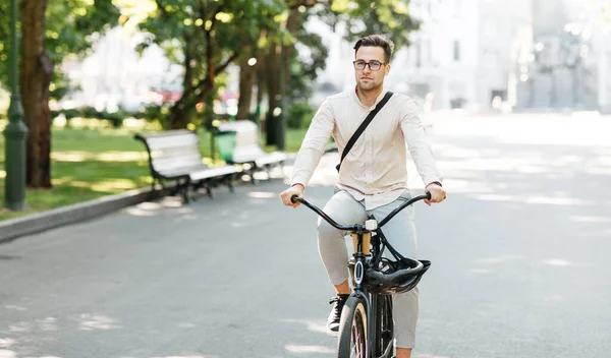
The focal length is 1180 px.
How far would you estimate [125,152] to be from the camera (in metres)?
31.7

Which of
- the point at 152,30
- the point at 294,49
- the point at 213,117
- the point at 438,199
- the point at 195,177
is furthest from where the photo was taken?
the point at 294,49

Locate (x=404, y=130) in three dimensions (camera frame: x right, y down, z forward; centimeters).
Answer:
(46, -22, 549)

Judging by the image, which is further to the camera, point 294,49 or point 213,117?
point 294,49

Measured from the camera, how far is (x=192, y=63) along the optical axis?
28.0 meters

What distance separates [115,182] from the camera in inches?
766

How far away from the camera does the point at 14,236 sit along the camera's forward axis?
12539mm

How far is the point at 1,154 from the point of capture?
29.9 meters

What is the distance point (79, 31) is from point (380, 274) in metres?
19.3

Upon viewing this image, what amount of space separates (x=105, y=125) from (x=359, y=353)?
55619mm

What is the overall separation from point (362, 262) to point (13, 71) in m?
10.2

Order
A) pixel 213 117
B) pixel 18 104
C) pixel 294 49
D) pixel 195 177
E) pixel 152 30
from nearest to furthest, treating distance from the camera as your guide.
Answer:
1. pixel 18 104
2. pixel 195 177
3. pixel 152 30
4. pixel 213 117
5. pixel 294 49

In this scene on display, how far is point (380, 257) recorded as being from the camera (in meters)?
5.29

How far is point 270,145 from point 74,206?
17382mm

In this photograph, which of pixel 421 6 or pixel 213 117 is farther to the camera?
pixel 421 6

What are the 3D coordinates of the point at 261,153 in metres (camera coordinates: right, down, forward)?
(-0.83, -0.49, 22.27)

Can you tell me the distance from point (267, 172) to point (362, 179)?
16.2m

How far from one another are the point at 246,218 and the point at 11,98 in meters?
3.23

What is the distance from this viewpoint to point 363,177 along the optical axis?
555 centimetres

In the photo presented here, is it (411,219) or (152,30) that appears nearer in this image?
(411,219)

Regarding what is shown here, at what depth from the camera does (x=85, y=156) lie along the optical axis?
1155 inches

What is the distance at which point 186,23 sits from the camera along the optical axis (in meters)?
21.7

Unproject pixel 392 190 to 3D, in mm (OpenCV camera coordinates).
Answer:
(410, 55, 5570)
